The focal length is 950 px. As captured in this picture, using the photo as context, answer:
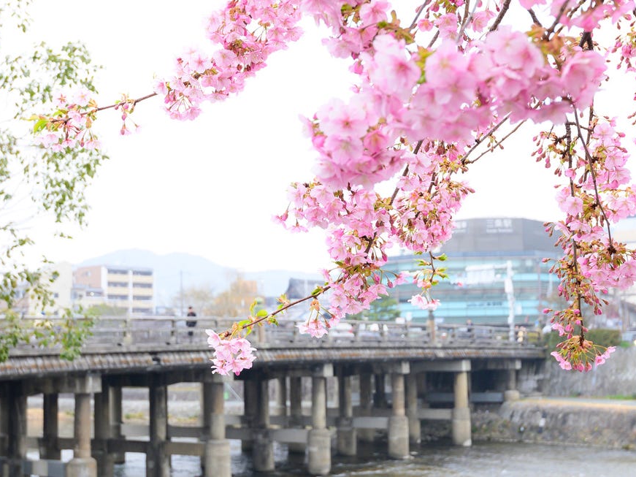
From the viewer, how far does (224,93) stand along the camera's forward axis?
4.40 m

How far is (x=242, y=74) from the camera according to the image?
434cm

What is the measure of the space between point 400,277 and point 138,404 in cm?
4408

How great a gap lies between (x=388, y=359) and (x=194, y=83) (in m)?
22.7

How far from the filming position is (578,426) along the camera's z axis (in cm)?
2889

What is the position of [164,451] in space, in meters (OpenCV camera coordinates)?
(-3.40, 4.71, 21.03)

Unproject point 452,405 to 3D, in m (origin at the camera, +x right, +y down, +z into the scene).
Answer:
(4.95, 6.14, 35.06)

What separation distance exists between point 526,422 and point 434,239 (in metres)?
27.8

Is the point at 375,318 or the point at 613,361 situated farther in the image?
the point at 375,318

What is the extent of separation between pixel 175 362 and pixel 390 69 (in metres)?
16.7

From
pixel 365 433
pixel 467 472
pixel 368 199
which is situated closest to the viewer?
pixel 368 199

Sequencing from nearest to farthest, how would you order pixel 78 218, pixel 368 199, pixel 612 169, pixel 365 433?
pixel 368 199 → pixel 612 169 → pixel 78 218 → pixel 365 433

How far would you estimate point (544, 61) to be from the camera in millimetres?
2302

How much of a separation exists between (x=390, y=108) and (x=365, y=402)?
2797cm

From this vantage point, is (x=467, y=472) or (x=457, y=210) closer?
(x=457, y=210)

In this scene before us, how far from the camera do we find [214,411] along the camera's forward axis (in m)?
20.0

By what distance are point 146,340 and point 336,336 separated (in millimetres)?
7823

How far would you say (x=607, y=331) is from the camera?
36752mm

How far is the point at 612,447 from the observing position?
2713 cm

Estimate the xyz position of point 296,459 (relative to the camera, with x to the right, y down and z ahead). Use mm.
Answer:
(-600, 6060, 26028)

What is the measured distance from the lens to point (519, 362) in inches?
1372

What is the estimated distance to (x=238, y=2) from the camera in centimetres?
421

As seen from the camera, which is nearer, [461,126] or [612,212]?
[461,126]
